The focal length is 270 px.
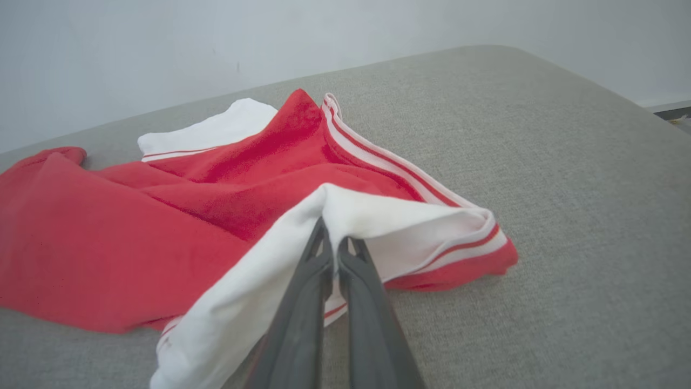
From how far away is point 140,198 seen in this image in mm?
158

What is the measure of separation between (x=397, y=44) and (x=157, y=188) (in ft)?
1.698

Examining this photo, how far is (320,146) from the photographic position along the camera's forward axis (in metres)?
0.210

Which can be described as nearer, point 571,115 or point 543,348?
point 543,348

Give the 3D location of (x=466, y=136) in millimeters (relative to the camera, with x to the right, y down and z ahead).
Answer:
(95, -61, 209)

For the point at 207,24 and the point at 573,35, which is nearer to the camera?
the point at 207,24

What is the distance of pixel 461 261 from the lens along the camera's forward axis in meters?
0.124

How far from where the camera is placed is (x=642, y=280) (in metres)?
0.121

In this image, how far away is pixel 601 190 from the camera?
159 millimetres

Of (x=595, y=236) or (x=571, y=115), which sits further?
(x=571, y=115)

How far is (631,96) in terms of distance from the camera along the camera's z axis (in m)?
0.604

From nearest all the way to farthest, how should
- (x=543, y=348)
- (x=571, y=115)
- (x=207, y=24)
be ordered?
(x=543, y=348) < (x=571, y=115) < (x=207, y=24)

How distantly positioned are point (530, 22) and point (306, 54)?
44.3cm

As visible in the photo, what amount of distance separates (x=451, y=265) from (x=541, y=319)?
48 millimetres

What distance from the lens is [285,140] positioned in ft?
0.726

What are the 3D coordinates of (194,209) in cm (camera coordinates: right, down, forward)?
(-9.0, -0.3, 15.6)

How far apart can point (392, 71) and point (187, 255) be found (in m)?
0.316

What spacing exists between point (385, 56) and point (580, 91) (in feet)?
1.218

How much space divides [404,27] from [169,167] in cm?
49.4

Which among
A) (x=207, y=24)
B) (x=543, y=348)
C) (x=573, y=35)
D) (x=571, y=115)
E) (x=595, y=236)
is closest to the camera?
(x=543, y=348)

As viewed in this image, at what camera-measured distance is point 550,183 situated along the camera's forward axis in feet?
0.548

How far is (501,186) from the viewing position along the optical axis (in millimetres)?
171

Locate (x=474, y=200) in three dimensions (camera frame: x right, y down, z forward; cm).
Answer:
(8.1, -0.9, 16.7)
